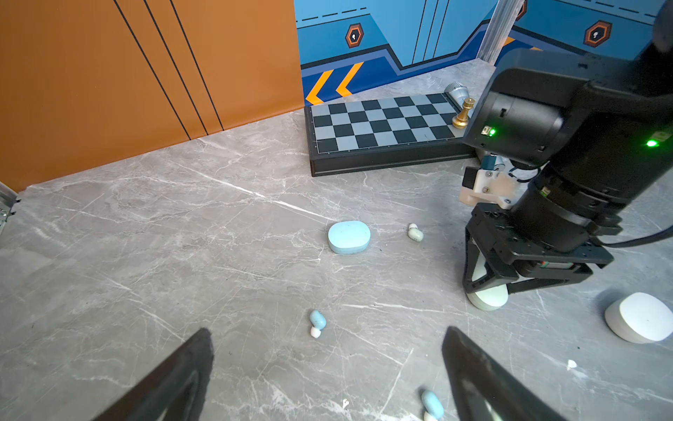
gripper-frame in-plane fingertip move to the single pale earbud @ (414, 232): Right: 12.8 centimetres, down: 9.7 centimetres
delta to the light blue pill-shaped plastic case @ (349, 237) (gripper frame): Right: 3.3 centimetres, down: 9.5 centimetres, forward: 21.1 centimetres
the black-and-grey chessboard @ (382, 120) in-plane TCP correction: Right: 11.3 centimetres, up: 2.1 centimetres
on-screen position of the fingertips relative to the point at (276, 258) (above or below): Below
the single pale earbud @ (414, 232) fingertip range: 27.7 centimetres
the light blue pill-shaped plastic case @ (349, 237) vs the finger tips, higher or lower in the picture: Higher
